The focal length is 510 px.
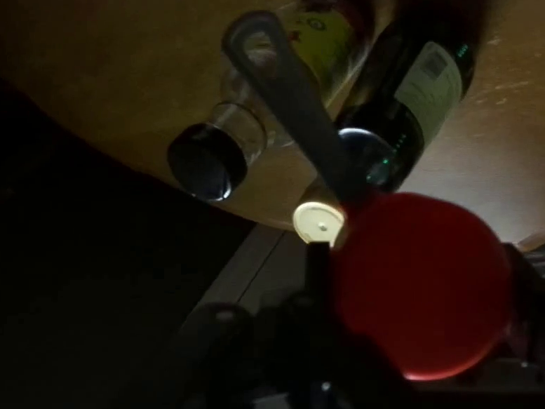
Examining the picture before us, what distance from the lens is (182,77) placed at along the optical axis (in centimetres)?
52.6

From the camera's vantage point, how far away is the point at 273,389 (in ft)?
0.39

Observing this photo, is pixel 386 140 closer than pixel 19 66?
Yes

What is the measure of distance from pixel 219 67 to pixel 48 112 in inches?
11.29

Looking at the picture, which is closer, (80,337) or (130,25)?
(130,25)

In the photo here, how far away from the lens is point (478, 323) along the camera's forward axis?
0.14m

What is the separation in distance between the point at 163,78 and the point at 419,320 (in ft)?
1.50

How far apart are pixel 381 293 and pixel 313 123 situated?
5.3 centimetres

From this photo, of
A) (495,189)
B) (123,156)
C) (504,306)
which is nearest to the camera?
(504,306)

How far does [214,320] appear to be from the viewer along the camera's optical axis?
115mm

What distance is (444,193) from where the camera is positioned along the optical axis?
46.3cm

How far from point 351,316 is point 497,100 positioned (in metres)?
0.31

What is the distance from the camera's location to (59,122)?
67.4cm

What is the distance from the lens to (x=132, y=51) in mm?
535

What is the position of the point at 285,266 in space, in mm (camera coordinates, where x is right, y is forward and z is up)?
(31, 1229, -148)

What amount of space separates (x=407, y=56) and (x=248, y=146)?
11.3 centimetres

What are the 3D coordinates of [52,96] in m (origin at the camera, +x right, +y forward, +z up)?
(-0.261, 0.646, 0.129)

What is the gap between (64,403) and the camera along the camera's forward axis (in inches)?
34.47

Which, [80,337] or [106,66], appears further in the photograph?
[80,337]

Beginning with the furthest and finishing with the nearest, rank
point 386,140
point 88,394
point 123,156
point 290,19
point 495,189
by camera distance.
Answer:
1. point 88,394
2. point 123,156
3. point 495,189
4. point 290,19
5. point 386,140

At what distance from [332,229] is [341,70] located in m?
0.15

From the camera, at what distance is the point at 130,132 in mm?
621

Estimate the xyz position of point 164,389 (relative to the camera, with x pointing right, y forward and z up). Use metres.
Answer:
(-0.019, 0.094, -0.033)
